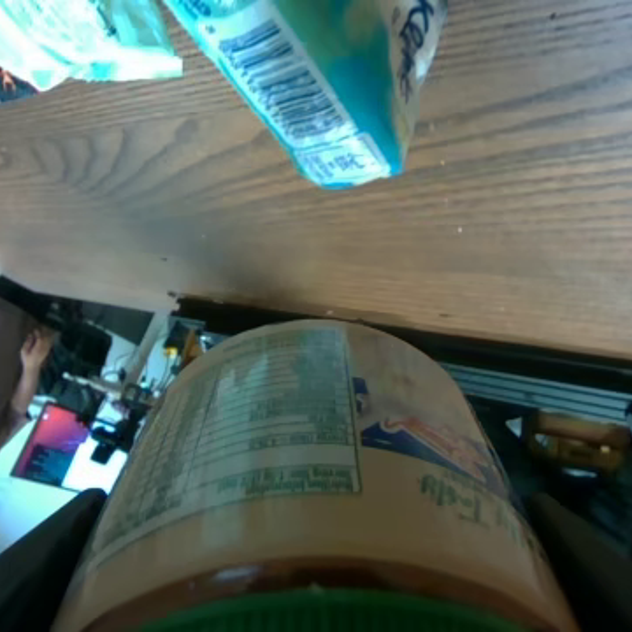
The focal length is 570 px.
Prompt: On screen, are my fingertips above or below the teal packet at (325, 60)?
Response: below

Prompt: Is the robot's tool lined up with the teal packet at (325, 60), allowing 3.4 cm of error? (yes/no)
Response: no

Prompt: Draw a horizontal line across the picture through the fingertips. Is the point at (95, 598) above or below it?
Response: below

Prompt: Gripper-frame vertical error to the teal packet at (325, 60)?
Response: 2.8 in up

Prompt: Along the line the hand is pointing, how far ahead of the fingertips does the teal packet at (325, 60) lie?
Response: about 1.5 in

